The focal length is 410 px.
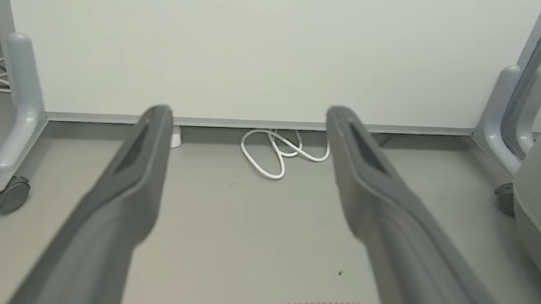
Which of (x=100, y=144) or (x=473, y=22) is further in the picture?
(x=100, y=144)

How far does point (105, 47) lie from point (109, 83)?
0.252 feet

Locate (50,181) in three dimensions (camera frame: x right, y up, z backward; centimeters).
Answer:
(-40.3, -5.4, -75.4)

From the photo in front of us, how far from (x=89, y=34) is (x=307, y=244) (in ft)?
1.711

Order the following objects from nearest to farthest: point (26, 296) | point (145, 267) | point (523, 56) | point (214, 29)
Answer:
point (26, 296)
point (145, 267)
point (214, 29)
point (523, 56)

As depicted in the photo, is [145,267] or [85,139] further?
[85,139]

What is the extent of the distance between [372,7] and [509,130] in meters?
0.451

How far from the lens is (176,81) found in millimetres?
765

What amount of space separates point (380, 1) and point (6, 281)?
73.6 cm

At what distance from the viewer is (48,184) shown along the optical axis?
75.0 centimetres

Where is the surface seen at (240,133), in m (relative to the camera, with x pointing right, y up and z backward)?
(-0.068, 0.045, -0.934)

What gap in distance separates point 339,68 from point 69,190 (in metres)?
0.548

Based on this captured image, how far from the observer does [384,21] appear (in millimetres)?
724

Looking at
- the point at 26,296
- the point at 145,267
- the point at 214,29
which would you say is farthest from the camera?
the point at 214,29

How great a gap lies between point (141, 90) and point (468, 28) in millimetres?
632

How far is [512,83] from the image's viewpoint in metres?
0.836

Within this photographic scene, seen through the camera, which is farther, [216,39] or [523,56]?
[523,56]

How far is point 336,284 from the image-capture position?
0.667 m

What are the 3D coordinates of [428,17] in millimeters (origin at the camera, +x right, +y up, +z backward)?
(292, 248, -727)

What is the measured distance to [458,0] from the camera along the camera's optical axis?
2.333ft

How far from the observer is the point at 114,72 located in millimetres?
739

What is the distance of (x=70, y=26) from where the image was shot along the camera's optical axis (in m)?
0.675

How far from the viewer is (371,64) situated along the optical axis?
78.1 centimetres
